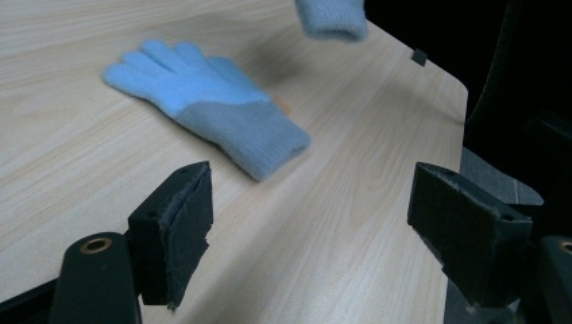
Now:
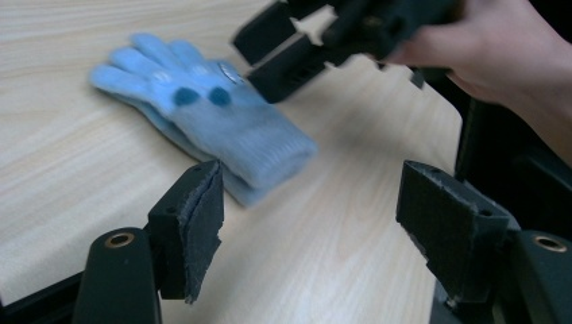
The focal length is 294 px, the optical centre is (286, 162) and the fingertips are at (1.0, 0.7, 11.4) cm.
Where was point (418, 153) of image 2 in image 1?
[427, 121]
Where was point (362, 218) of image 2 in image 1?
[372, 188]
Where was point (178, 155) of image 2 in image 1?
[191, 140]
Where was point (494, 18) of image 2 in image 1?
out of view
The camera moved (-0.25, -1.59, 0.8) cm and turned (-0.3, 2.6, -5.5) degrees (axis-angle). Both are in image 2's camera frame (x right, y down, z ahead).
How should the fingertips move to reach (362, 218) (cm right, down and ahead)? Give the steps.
Match in image 1: (372, 188)
Lens distortion: small
Without the rotation = (372, 188) rotated by (0.3, -2.6, 5.5) degrees = (355, 194)
Disparity in y = 194 − 218 = -24 px
Pixels from centre = 194 − 162 = 32 px
Depth = (focal length × move down − pixels from centre × move ahead) / disparity = (294 × (-1.59) − 32 × 0.8) / (-24) = (-467.46 − 25.6) / (-24) = -493.06 / (-24) = 20.5 cm
Right of the camera = (x − centre x) × depth / focal length = (362 − 286) × 20.5 / 294 = 5.3 cm
Down from the camera = (y − centre y) × depth / focal length = (218 − 162) × 20.5 / 294 = 3.9 cm
Offset = (right, down, depth) − fingertips = (5.3, 3.9, 20.5) − (1.0, 0.7, 11.4) = (4.3, 3.2, 9.1) cm
Between the fingers? no
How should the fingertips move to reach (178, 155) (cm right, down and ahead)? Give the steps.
Match in image 1: (191, 140)
Lens distortion: small
Without the rotation = (191, 140) rotated by (0.3, -2.6, 5.5) degrees = (179, 128)
Disparity in y = 128 − 155 = -27 px
Pixels from centre = 128 − 162 = -34 px
Depth = (focal length × move down − pixels from centre × move ahead) / disparity = (294 × (-1.59) − (-34) × 0.8) / (-27) = (-467.46 − (-27.2)) / (-27) = -440.26 / (-27) = 16.3 cm
Right of the camera = (x − centre x) × depth / focal length = (178 − 286) × 16.3 / 294 = -6.0 cm
Down from the camera = (y − centre y) × depth / focal length = (155 − 162) × 16.3 / 294 = -0.4 cm
Offset = (right, down, depth) − fingertips = (-6.0, -0.4, 16.3) − (1.0, 0.7, 11.4) = (-7.0, -1.1, 4.9) cm
Between the fingers? no
